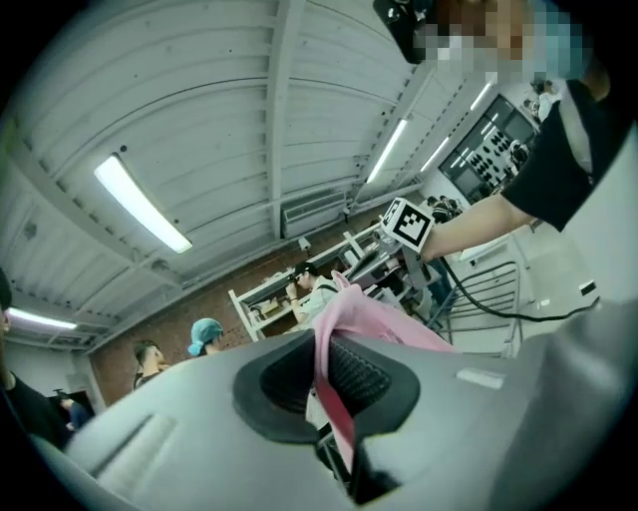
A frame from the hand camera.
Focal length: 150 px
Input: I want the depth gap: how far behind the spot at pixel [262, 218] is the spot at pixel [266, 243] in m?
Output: 0.41 m
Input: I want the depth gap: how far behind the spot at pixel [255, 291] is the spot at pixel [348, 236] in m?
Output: 0.65 m
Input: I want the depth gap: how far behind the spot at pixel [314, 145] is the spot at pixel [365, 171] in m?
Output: 0.97 m
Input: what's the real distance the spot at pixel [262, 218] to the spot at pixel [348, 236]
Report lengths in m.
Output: 1.45 m
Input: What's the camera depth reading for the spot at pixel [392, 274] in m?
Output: 0.29 m
